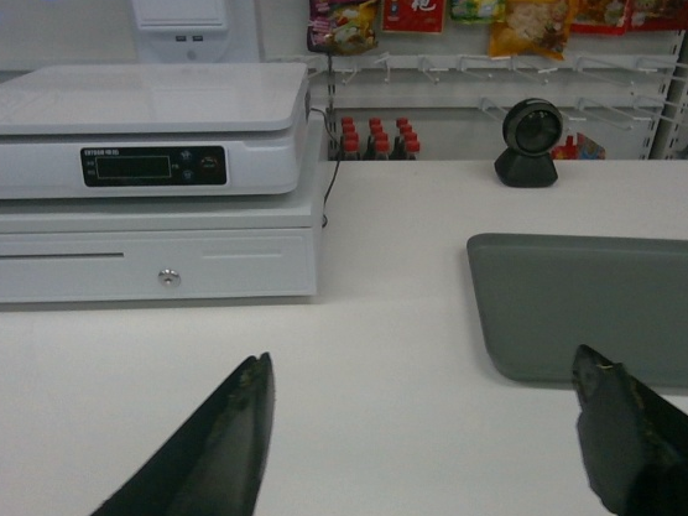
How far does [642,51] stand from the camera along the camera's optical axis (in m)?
1.195

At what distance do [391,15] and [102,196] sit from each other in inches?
35.59

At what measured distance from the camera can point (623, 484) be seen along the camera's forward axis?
0.083 m

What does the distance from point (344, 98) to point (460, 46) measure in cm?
31.0

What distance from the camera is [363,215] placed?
708 millimetres

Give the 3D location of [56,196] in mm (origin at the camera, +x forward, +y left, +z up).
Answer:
(469, 262, 57)

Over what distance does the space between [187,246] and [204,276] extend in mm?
35

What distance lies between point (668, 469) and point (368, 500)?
0.297 m

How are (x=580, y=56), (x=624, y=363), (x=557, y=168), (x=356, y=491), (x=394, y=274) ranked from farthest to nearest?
(x=580, y=56) → (x=557, y=168) → (x=394, y=274) → (x=624, y=363) → (x=356, y=491)

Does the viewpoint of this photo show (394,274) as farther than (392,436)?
Yes

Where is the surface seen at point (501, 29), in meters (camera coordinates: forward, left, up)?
(1.151, -0.369, 0.539)

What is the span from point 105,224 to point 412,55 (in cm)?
95.0

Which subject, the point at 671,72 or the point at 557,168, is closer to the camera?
the point at 557,168

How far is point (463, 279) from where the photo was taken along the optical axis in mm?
559

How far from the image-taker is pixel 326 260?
0.602 m

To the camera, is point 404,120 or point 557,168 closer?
point 557,168

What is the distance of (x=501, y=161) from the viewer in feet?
2.619

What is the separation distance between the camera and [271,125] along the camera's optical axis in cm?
45.0

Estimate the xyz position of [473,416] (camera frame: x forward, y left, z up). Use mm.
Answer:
(393, -102, -126)

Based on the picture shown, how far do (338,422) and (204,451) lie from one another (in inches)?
13.27

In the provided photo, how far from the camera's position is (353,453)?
36.9cm

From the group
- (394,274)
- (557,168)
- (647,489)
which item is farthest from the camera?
(557,168)

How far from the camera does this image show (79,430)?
1.303 ft
